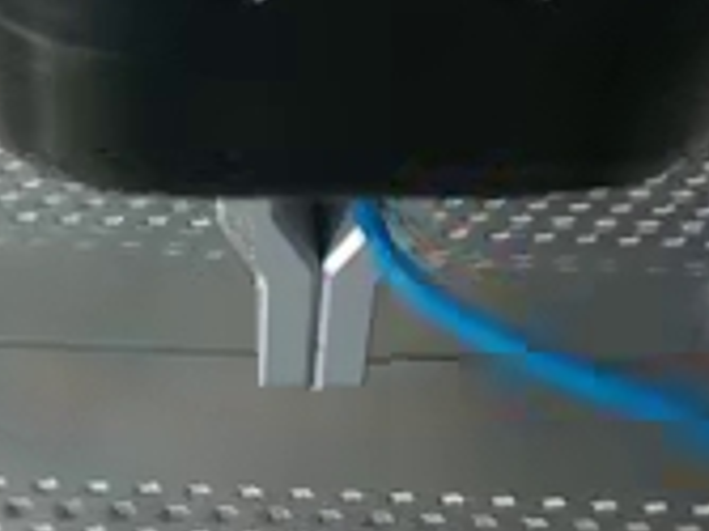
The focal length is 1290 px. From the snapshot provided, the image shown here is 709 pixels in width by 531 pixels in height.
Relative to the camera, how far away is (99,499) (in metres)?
0.492

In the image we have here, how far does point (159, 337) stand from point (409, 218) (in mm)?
137

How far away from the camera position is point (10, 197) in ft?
1.921

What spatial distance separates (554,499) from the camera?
0.522 meters

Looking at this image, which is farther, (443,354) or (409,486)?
(443,354)

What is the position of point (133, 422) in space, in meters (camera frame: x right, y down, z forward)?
(-0.089, 0.064, 0.517)

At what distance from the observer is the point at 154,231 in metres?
0.584

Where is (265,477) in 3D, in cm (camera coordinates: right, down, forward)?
(-3.5, 8.4, 50.9)

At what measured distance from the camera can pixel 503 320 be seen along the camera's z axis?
57.4cm

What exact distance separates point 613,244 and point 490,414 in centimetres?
11.9

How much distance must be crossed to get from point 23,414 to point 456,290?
0.199m

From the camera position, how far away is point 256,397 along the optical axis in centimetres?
53.3

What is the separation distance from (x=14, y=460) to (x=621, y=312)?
0.273 metres

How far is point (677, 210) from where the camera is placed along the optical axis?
2.079ft

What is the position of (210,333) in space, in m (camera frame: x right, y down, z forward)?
(-0.062, 0.029, 0.550)

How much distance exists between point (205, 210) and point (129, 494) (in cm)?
15.4

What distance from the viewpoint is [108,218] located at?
58.5 cm

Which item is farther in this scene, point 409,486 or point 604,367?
point 604,367

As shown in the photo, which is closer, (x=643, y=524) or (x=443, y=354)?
(x=643, y=524)

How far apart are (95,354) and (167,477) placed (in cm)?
6.7

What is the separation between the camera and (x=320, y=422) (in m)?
0.529
